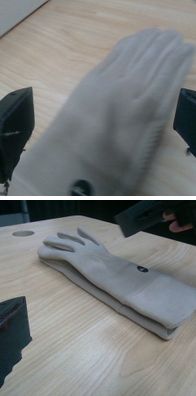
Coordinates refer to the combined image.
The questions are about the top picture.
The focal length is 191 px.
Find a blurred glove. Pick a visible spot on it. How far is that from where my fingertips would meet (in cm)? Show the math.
Where the fingertips would meet: pixel (100, 101), depth ≈ 11.2 cm
Blurred glove: pixel (119, 121), depth ≈ 16.8 cm
Ahead = object depth - fingertip depth = 16.8 - 11.2 = 5.6 cm
Right of the fingertips ≈ 2.1 cm
Down from the fingertips ≈ 2.0 cm
Distance = √(ahead² + right² + down²) = √(5.6² + 2.1² + 2.0²) = 6.3 cm
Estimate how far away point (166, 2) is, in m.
0.292
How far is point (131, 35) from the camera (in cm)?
25.2
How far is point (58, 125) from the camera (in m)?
0.176
